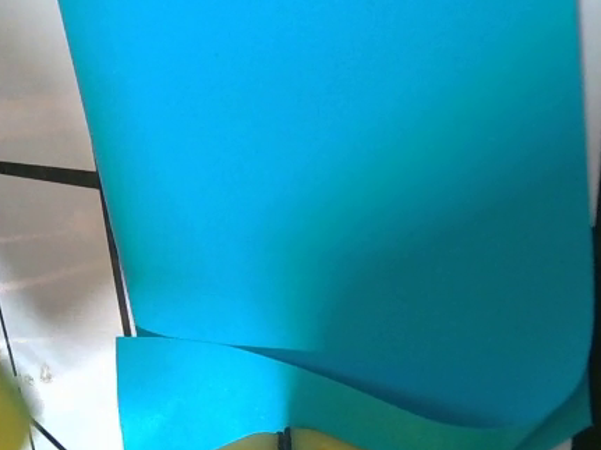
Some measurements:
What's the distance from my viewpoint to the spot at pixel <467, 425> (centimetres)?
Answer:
6.8 cm
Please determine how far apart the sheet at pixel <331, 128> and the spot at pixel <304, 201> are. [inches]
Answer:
0.5 in
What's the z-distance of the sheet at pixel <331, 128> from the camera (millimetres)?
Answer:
72 mm
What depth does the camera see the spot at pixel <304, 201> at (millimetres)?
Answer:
79 mm
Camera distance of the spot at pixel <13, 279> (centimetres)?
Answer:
17.9 cm
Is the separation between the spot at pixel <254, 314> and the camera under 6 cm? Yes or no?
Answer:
No
